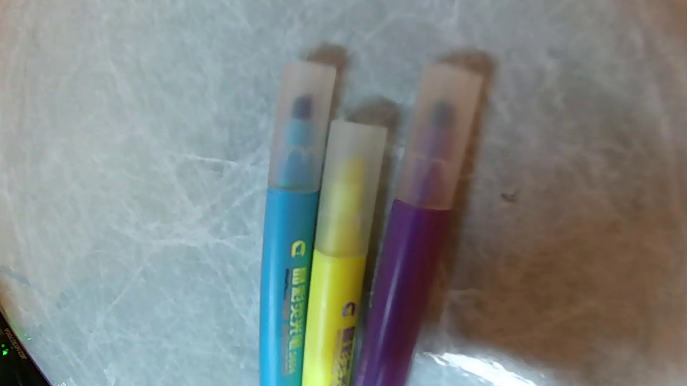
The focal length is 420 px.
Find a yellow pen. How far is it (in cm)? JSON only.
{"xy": [354, 152], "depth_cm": 10.8}
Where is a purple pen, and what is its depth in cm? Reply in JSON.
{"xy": [450, 92], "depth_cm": 10.6}
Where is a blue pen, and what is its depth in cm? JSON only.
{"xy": [308, 85], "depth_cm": 11.4}
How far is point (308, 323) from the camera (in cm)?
11.7
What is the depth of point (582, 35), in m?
0.094
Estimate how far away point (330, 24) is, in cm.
11.2
